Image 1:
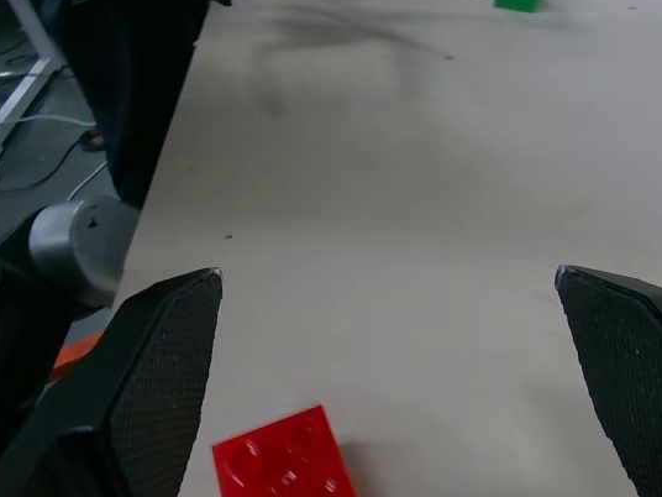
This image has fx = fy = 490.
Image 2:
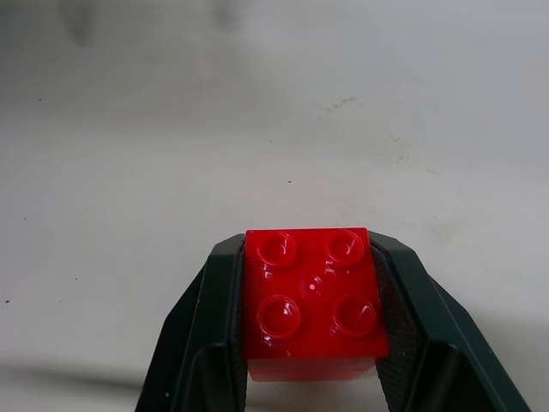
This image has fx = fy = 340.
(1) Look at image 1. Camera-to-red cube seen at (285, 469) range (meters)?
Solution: 0.117 metres
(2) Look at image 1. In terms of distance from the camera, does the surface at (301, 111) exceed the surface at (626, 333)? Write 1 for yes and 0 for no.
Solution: 1
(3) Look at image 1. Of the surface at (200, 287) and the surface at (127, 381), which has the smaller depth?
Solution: The surface at (127, 381)
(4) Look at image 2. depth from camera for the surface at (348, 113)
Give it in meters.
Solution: 0.164 metres
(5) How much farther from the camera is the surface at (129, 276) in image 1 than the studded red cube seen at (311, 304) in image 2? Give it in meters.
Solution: 0.129 metres
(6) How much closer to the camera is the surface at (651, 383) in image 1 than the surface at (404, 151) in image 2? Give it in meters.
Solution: 0.078 metres
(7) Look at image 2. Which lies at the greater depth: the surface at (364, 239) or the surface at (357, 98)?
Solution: The surface at (357, 98)
